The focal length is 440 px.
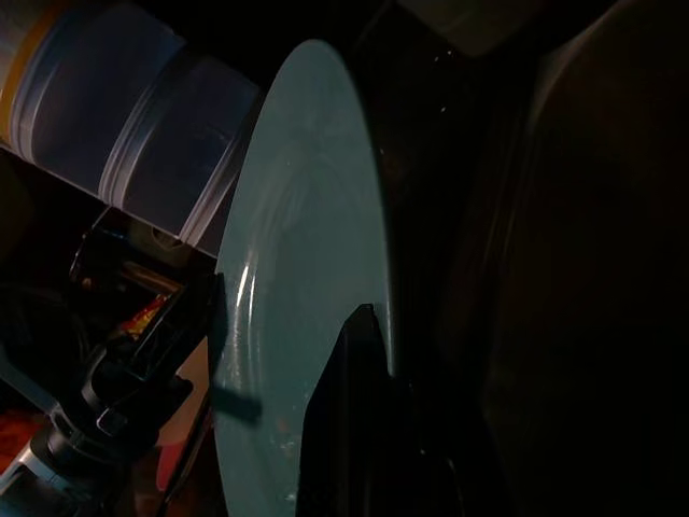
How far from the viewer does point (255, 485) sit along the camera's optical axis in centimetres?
18.3

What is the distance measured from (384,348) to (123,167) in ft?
1.538

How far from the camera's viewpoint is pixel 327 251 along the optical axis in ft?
0.502

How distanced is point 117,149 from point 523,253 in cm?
42.0

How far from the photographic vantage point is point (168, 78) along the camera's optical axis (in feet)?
1.574

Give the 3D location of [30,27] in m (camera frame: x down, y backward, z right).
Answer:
(-0.208, -0.408, -0.296)

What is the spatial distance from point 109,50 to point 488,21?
14.86 inches

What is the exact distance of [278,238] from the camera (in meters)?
0.200

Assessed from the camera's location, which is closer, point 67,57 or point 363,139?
point 363,139

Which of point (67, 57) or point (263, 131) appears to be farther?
point (67, 57)

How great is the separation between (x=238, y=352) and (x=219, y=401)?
51 mm

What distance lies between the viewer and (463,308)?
0.213 metres

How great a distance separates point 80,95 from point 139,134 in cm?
6.2

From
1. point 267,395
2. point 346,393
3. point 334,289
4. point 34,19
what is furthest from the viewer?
point 34,19

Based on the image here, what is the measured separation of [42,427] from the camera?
0.251 metres

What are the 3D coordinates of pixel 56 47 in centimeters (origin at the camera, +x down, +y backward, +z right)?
(-19.4, -41.7, -27.9)

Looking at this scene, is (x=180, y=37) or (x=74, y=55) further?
(x=180, y=37)

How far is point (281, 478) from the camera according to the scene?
169mm

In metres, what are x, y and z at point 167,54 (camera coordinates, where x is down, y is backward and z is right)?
(-0.220, -0.488, -0.201)

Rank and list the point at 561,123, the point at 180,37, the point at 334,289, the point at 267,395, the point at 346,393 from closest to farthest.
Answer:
the point at 346,393
the point at 334,289
the point at 267,395
the point at 561,123
the point at 180,37

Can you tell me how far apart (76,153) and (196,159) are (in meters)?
0.119

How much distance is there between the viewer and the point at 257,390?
20.3cm

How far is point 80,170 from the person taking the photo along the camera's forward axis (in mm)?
465
